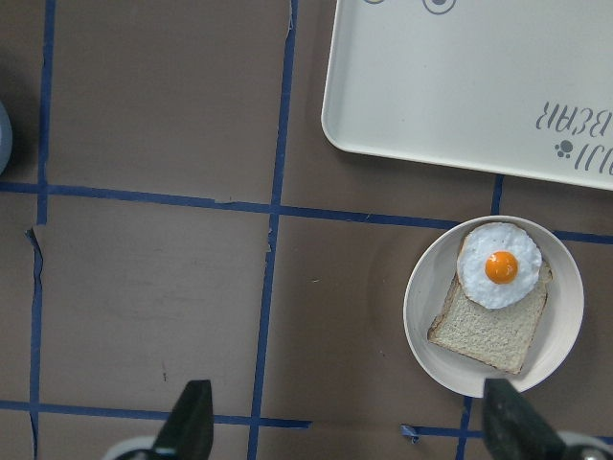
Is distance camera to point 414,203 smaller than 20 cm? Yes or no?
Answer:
no
